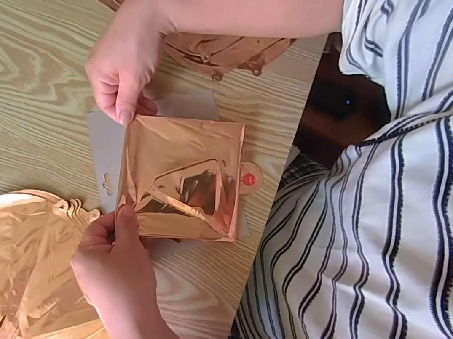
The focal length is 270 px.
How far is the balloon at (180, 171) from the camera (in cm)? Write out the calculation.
Edges: (119, 178), (240, 178)
True size: about 13.8 cm
Size in the image = 240 - 119 = 121 px
Distance = focal length * true size / size in the image = 270 * 13.8 / 121 = 30.8 cm
